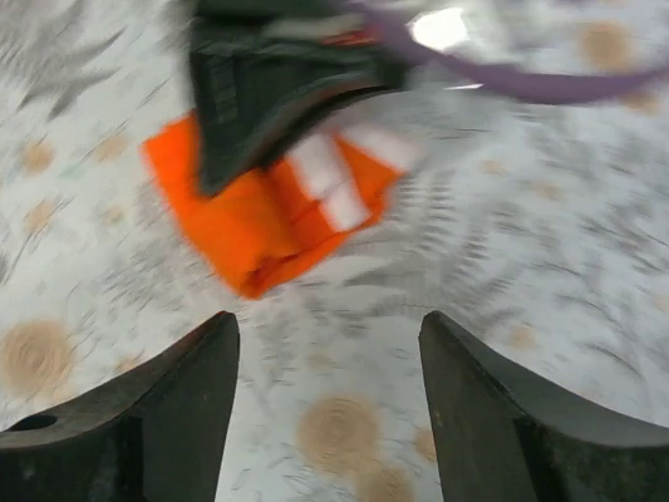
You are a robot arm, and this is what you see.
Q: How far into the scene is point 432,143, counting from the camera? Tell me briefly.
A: Somewhere near 13.7 in.
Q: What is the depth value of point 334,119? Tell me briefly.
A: Around 13.4 in.
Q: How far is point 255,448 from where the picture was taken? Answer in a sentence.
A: I'd say 11.7 in.
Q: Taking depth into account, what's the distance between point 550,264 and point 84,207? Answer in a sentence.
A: They're about 11.2 in apart.
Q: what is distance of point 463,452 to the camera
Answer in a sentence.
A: It's roughly 4.0 in from the lens.
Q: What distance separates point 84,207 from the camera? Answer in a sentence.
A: I'd say 12.4 in.
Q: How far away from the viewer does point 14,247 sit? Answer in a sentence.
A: Its depth is about 12.0 in.
